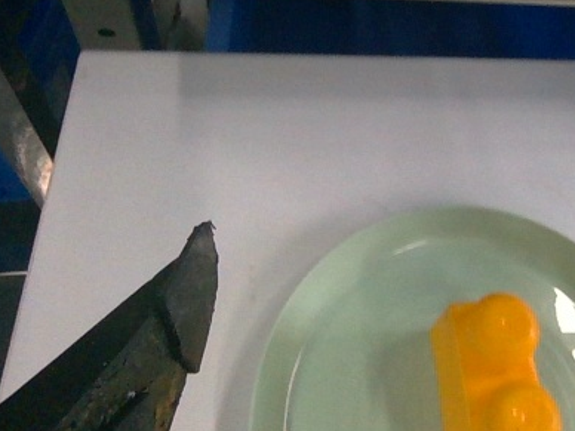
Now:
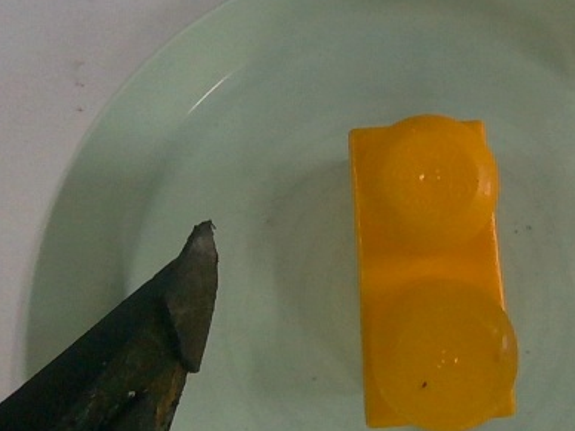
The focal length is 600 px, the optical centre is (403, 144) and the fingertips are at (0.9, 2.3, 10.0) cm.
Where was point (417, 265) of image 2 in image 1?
[496, 379]
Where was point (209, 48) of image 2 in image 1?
[343, 259]
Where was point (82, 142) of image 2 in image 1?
[259, 320]
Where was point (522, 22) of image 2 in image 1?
[525, 246]
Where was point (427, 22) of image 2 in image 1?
[468, 246]
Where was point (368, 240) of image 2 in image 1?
[466, 366]
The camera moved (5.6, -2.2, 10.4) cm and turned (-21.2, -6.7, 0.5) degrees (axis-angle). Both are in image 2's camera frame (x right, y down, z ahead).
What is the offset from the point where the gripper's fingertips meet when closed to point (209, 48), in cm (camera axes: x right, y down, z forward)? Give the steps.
Match in image 1: (343, 259)
Lens distortion: small
Corrected for the turn = (343, 259) rotated by (21.2, 6.7, -0.5) degrees = (414, 34)
Disparity in x = 414 − 209 = 205 px
Pixels from centre = 414 − 403 = 11 px
Depth = (focal length × move right − pixels from centre × move ahead) ÷ disparity = (600 × 5.6 − 11 × 10.4) ÷ 205 = (3360 − 114.4) ÷ 205 = 3245.6 ÷ 205 = 15.8 cm
Right of the camera = (x − centre x) × depth ÷ focal length = (209 − 403) × 15.8 ÷ 600 = -5.1 cm
Down from the camera = (y − centre y) × depth ÷ focal length = (48 − 144) × 15.8 ÷ 600 = -2.5 cm
Offset = (right, down, depth) − fingertips = (-5.1, -2.5, 15.8) − (0.9, 2.3, 10.0) = (-6.0, -4.8, 5.8) cm
Between the fingers? no
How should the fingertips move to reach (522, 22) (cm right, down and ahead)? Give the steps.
Match in image 1: (525, 246)
Lens distortion: small
Corrected for the turn = (525, 246) rotated by (21.2, 6.7, -0.5) degrees = (602, 19)
Disparity in x = 602 − 522 = 80 px
Pixels from centre = 602 − 403 = 199 px
Depth = (focal length × move right − pixels from centre × move ahead) ÷ disparity = (600 × 5.6 − 199 × 10.4) ÷ 80 = (3360 − 2069.6) ÷ 80 = 1290.4 ÷ 80 = 16.1 cm
Right of the camera = (x − centre x) × depth ÷ focal length = (522 − 403) × 16.1 ÷ 600 = 3.2 cm
Down from the camera = (y − centre y) × depth ÷ focal length = (22 − 144) × 16.1 ÷ 600 = -3.3 cm
Offset = (right, down, depth) − fingertips = (3.2, -3.3, 16.1) − (0.9, 2.3, 10.0) = (2.3, -5.6, 6.1) cm
Between the fingers? no
